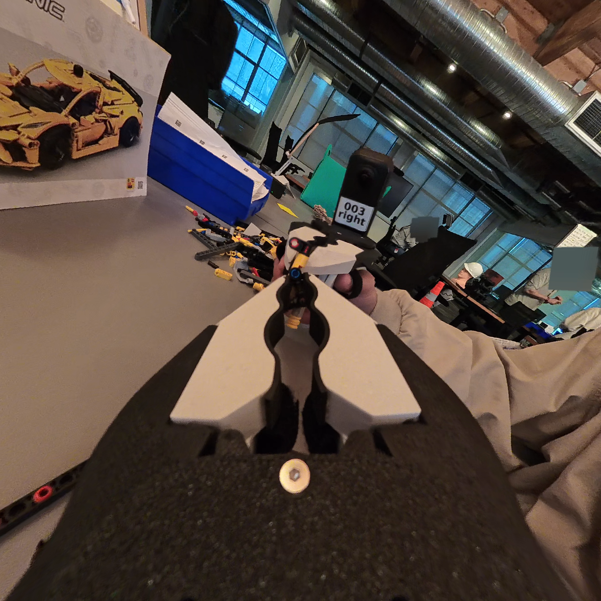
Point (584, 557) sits 259 mm from the camera.
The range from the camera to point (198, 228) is 421 mm.
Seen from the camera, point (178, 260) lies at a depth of 322 mm.
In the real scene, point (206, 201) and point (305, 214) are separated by 698 mm, point to point.
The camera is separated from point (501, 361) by 371 mm.
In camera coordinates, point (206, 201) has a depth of 495 mm.
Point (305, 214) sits 1134 mm from the camera.
